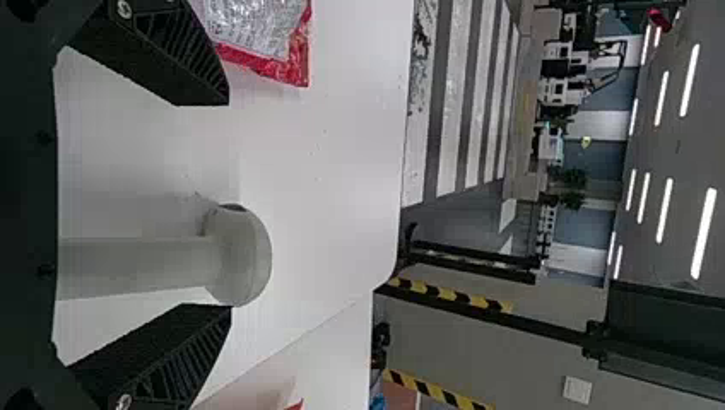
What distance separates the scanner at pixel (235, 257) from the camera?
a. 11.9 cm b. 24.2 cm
b
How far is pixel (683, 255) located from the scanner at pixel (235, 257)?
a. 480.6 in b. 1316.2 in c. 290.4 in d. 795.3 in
c
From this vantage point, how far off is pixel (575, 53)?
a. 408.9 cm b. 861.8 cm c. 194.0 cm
b
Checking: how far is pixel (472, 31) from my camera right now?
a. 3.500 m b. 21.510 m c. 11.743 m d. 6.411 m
a
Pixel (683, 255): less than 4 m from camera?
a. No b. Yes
a
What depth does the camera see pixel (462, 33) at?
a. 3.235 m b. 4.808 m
a
